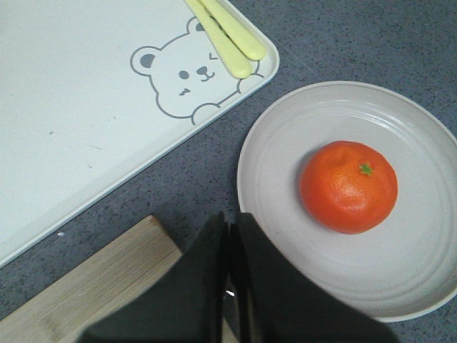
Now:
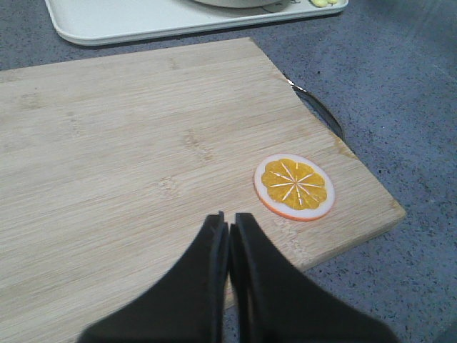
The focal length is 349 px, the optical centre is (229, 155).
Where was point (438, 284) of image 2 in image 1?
out of view
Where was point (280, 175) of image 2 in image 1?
out of view
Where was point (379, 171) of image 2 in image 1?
out of view
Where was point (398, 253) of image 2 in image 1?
out of view
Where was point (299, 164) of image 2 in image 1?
out of view
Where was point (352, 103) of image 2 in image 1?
hidden
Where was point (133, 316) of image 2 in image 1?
on the gripper
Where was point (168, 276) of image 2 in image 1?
on the gripper
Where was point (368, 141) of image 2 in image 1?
out of view
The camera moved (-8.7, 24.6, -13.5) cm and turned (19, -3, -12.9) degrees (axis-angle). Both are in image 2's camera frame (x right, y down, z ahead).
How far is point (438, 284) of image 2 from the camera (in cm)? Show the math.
In image 1: out of view, so can't triangulate
Depth by eye ≈ 23.7 cm
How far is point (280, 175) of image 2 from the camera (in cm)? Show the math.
In image 1: out of view, so can't triangulate
Depth by eye ≈ 25.3 cm
